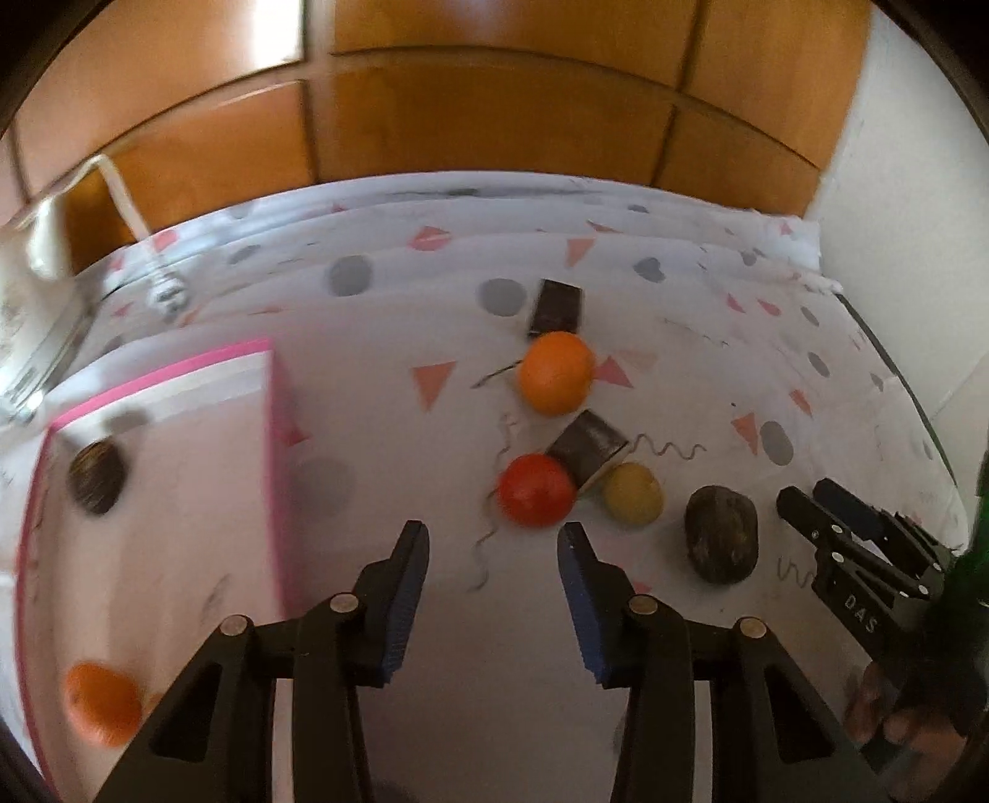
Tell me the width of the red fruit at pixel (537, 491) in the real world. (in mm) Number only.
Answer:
29
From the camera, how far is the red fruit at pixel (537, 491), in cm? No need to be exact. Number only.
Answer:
14
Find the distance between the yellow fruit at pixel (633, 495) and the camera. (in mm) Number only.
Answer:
146
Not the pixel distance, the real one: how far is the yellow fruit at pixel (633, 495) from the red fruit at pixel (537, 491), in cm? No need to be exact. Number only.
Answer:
4
